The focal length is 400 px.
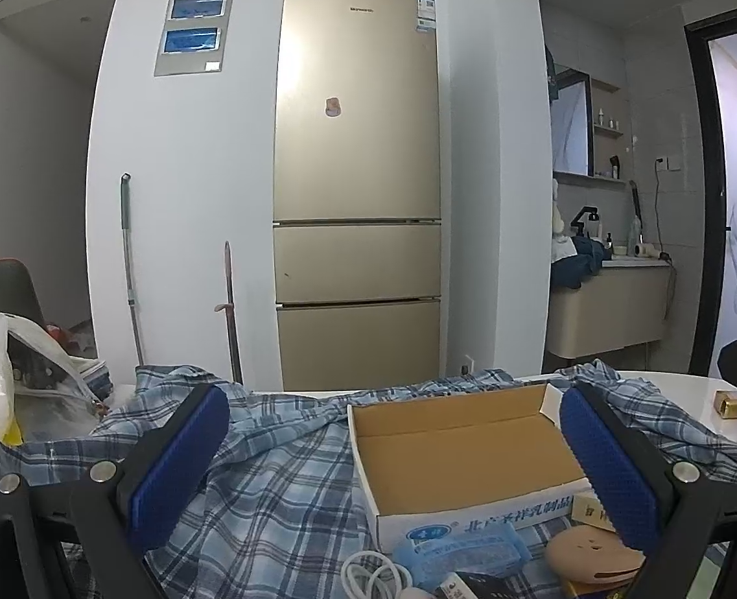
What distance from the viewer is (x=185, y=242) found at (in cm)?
156.0

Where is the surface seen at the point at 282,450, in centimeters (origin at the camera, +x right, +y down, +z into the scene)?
(-9.0, 15.6, 38.6)

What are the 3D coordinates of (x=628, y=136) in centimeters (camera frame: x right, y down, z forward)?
(153.9, -95.1, 185.4)

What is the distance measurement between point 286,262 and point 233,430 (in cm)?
80.5

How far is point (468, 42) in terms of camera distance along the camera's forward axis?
141.4 cm

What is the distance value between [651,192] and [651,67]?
0.77 m

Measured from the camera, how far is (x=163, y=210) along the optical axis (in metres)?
1.52

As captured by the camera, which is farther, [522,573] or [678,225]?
[678,225]

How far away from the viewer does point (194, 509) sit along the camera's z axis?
27.2 centimetres

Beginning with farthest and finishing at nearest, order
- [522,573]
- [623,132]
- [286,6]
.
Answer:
[623,132], [286,6], [522,573]

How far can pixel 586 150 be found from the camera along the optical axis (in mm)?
1832

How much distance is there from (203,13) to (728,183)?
2.67 metres

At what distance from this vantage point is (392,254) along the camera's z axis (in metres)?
1.23

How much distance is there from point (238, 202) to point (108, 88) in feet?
2.91

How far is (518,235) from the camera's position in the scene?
4.525ft

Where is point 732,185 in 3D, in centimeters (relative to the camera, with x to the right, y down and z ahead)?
(178.7, -52.5, 128.6)

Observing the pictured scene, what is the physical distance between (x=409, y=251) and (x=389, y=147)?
0.33m

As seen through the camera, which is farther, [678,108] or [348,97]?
[678,108]

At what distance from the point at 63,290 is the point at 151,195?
6.710 ft

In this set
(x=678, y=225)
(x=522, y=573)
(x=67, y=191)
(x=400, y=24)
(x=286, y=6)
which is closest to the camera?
(x=522, y=573)

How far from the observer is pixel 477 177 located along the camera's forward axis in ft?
4.92

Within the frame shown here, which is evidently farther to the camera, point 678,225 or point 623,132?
point 623,132

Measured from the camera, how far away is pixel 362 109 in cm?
112.1
